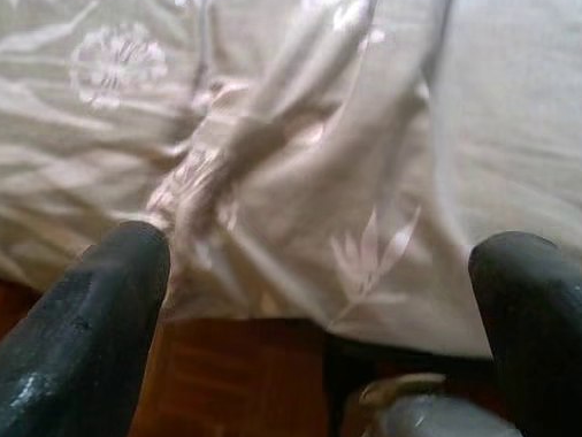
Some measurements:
**Question:** Between pixel column 525, row 324 and pixel column 451, row 197, what's closest to the camera?
**Answer:** Pixel column 525, row 324 is nearer.

**Question:** Camera distance of pixel column 554, row 193?
**Answer:** It's 259 mm away.

**Question:** How far from pixel column 451, row 197 is pixel column 554, row 193?
**Answer:** Estimated: 57 mm.

**Question:** Please identify which of pixel column 110, row 261 and pixel column 263, row 171 is nearest the camera.
**Answer:** The nearer one is pixel column 110, row 261.

**Question:** Could you estimate how far pixel column 300, row 304 is from the camera?
**Answer:** About 279 mm.

**Question:** How much distance lies between pixel column 525, row 324 and pixel column 559, row 43, point to point?
**Answer:** Just about 258 mm.

**Question:** Compute the depth of pixel column 559, row 43 in camera coordinates.
**Answer:** Around 275 mm.

